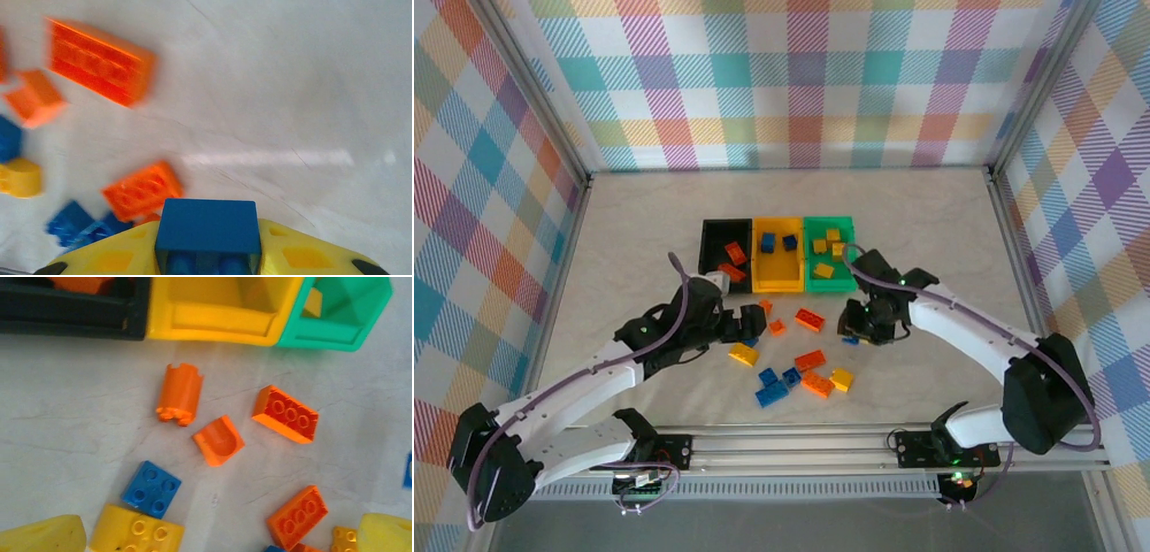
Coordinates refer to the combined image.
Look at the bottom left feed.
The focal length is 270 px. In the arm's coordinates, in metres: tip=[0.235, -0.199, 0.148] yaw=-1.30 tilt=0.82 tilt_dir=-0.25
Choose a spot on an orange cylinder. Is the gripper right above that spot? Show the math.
Orange cylinder: at (179, 393)
Where the gripper would land: (143, 509)
Error right in the picture: about 0.019 m
Error up in the picture: about 0.084 m
Picture right, in the arm's axes = (cos(yaw), sin(yaw)) = (cos(-1.30), sin(-1.30)) = (0.267, -0.964)
Picture up, in the arm's axes = (-sin(yaw), cos(yaw)) = (0.964, 0.267)
Move = error right * picture right + error up * picture up = 0.019 * (0.267, -0.964) + 0.084 * (0.964, 0.267) = (0.086, 0.004) m
Target = tip + move = (0.235, -0.199) + (0.086, 0.004) = (0.321, -0.195) m
Length of the move = sqrt(0.086^2 + 0.004^2) = 0.086 m
Lined up (within 0.02 m)? 0.086 >= 0.02, so no
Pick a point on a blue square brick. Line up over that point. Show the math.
Blue square brick: at (151, 489)
Where the gripper would land: (143, 509)
Error right in the picture: about 0.005 m
Error up in the picture: about 0.013 m
Picture right, in the arm's axes = (cos(yaw), sin(yaw)) = (cos(-1.30), sin(-1.30)) = (0.267, -0.964)
Picture up, in the arm's axes = (-sin(yaw), cos(yaw)) = (0.964, 0.267)
Move = error right * picture right + error up * picture up = 0.005 * (0.267, -0.964) + 0.013 * (0.964, 0.267) = (0.014, -0.001) m
Target = tip + move = (0.235, -0.199) + (0.014, -0.001) = (0.249, -0.200) m
Length of the move = sqrt(0.014^2 + (-0.001)^2) = 0.014 m
Already lined up (within 0.02 m)? 0.014 < 0.02, so yes
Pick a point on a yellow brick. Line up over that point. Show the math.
Yellow brick: at (137, 536)
Where the gripper would land: (143, 509)
Error right in the picture: about -0.004 m
Error up in the picture: about -0.018 m
Picture right, in the arm's axes = (cos(yaw), sin(yaw)) = (cos(-1.30), sin(-1.30)) = (0.267, -0.964)
Picture up, in the arm's axes = (-sin(yaw), cos(yaw)) = (0.964, 0.267)
Move = error right * picture right + error up * picture up = -0.004 * (0.267, -0.964) + (-0.018) * (0.964, 0.267) = (-0.018, -0.001) m
Target = tip + move = (0.235, -0.199) + (-0.018, -0.001) = (0.217, -0.200) m
Length of the move = sqrt((-0.018)^2 + (-0.001)^2) = 0.018 m
Already lined up (within 0.02 m)? 0.018 < 0.02, so yes
